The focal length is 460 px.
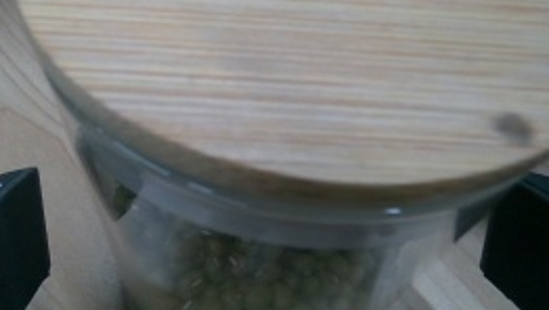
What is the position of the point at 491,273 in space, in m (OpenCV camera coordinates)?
(0.040, 0.022, 0.089)

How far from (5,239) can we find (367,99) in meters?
0.058

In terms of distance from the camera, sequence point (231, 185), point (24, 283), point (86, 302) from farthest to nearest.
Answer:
1. point (86, 302)
2. point (24, 283)
3. point (231, 185)

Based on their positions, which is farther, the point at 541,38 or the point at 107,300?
the point at 107,300

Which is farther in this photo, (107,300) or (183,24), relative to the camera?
(107,300)

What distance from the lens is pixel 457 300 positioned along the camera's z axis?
0.125 m

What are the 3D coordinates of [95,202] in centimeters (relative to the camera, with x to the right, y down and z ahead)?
(-5.3, 1.4, 13.0)

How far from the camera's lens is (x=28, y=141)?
139mm

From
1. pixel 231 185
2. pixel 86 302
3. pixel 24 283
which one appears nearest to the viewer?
pixel 231 185

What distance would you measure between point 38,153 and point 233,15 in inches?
4.23

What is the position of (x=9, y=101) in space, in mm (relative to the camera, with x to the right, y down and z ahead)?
(-91, -18, 148)

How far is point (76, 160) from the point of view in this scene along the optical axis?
0.450ft

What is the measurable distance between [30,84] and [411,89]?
144mm

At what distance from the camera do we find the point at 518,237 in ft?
0.270

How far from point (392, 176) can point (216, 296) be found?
0.040 m

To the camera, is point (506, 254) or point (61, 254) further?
point (61, 254)

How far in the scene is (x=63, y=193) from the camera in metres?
0.130

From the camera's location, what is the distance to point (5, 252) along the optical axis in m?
0.068

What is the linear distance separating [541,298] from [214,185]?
0.063 metres

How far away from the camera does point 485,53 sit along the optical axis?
2.27 inches

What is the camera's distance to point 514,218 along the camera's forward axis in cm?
8.2

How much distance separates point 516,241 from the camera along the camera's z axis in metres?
0.083

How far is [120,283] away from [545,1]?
0.353 feet
